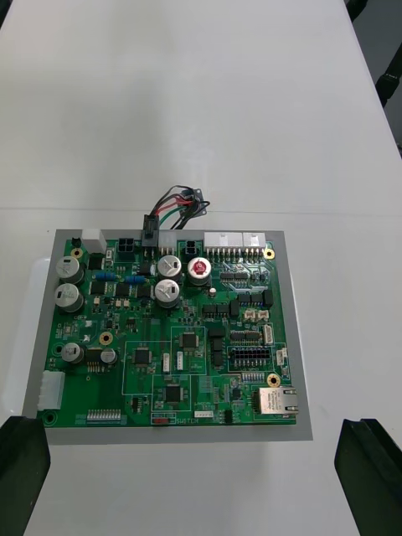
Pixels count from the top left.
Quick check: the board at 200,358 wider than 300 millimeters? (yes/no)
No.
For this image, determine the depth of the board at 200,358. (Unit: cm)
23.6 centimeters.
